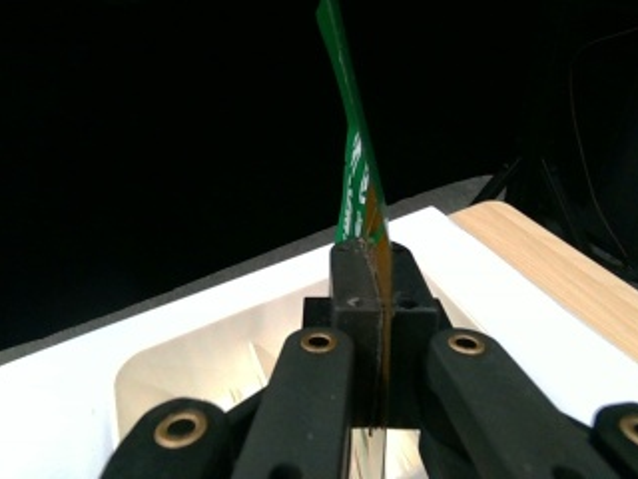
What's the camera's distance to the tray at pixel (160,376)?
31.8 cm
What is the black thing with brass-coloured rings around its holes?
It is a robot gripper.
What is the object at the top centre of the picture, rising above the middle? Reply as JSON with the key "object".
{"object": "thin green item with white lettering"}
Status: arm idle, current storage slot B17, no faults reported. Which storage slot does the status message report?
The status message reports storage slot B17.
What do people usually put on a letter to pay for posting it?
A postage stamp
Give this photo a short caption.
Gripper at work above a white surface
Tell me whether the spot at pixel (208,210) is closer to the camera than the spot at pixel (411,246).
no
